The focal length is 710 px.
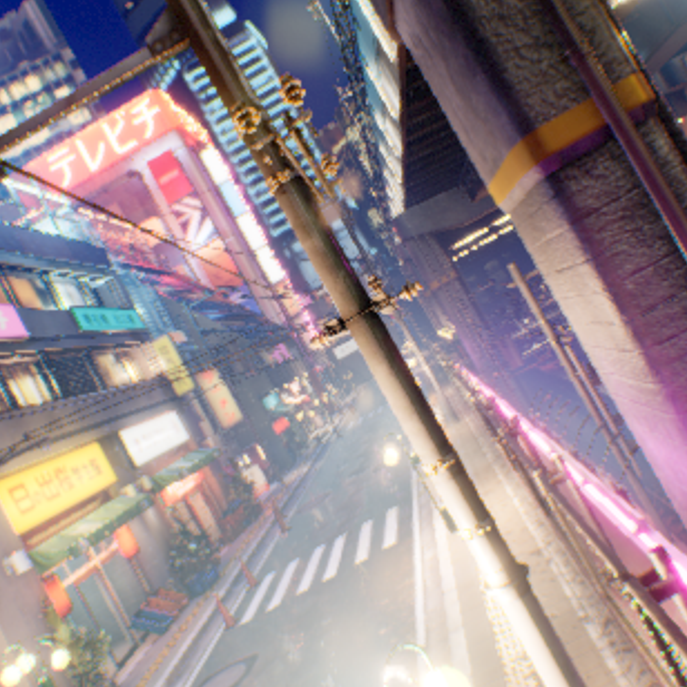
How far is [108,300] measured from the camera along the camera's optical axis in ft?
96.7

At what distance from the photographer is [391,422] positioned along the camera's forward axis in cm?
3643

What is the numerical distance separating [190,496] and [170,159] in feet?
137

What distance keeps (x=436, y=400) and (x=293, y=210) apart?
29902mm

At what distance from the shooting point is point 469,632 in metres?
9.49

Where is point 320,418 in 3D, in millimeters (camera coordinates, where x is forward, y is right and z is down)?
(54695, -1777, 5596)

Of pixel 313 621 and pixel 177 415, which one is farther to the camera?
pixel 177 415

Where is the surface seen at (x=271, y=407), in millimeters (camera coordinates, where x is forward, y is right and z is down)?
(42642, -4303, 3699)

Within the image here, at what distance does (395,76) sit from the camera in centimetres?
1776

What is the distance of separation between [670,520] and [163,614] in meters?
18.4

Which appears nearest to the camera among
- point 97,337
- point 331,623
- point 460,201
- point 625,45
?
point 625,45

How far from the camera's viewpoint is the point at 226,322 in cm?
5250

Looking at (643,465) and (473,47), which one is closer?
(473,47)

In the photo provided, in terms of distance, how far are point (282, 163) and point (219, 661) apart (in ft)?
42.8

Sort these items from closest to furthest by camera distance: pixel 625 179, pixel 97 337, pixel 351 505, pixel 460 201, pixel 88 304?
pixel 625 179, pixel 351 505, pixel 97 337, pixel 88 304, pixel 460 201

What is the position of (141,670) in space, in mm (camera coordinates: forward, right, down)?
(16318, -4521, 7290)

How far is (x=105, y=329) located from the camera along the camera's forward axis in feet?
84.6

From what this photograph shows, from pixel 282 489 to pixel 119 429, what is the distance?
11103 mm

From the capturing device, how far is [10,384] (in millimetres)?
18680

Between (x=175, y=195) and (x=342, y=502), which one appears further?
(x=175, y=195)

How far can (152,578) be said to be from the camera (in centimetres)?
2078

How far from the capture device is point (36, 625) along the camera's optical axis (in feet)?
49.1

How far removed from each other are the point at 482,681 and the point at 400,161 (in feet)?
72.2
